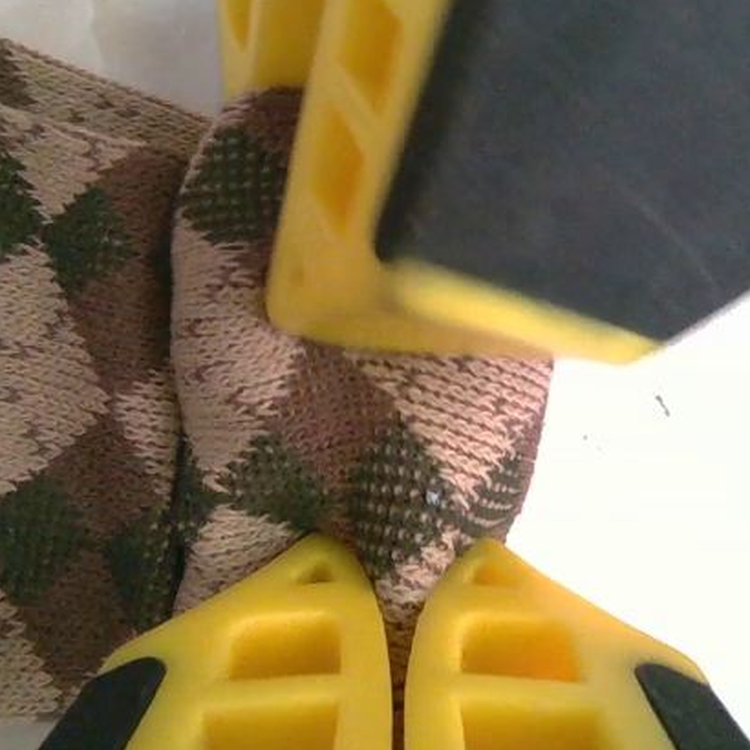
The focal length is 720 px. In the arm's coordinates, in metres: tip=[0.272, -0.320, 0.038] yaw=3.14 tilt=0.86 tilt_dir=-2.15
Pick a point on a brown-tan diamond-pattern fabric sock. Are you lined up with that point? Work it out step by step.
Brown-tan diamond-pattern fabric sock: pixel (77, 436)
Going straight down, the gripper lands at: (331, 571)
Gap right in the image ≈ -0.039 m
Gap up in the image ≈ 0.018 m
Image right, in the arm's axes = (cos(yaw), sin(yaw)) = (cos(3.14), sin(3.14)) = (-1.000, 0.002)
Image up, in the arm's axes = (-sin(yaw), cos(yaw)) = (-0.002, -1.000)
Move = gap right × image right + gap up × image up = -0.039 × (-1.000, 0.002) + 0.018 × (-0.002, -1.000) = (0.039, -0.018) m
Goal = tip + move = (0.272, -0.320) + (0.039, -0.018) = (0.311, -0.338) m
Distance to move = √(0.039² + (-0.018)²) = 0.043 m
Lined up (within 0.02 m)? 0.043 ≥ 0.02, so no
